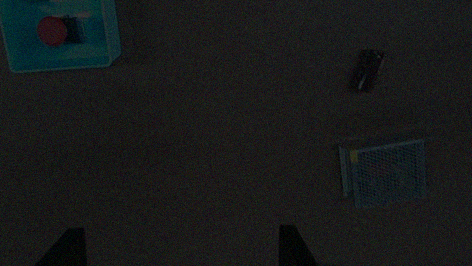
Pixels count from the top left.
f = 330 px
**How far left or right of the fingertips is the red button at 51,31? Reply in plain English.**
The side-to-side move that centers the gripper on the red button at 51,31 is 0.188 m to the left.

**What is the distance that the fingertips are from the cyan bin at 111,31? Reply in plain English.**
Measured at the fingertips, my distance to the cyan bin at 111,31 is 0.355 m.

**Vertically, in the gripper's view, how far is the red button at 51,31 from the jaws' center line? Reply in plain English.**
In tool coordinates, the vertical delta from the gripper's pointing axis to the red button at 51,31 is 0.140 m up.

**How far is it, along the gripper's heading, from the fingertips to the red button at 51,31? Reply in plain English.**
The axial distance from the jaws to the red button at 51,31 is 0.269 m.

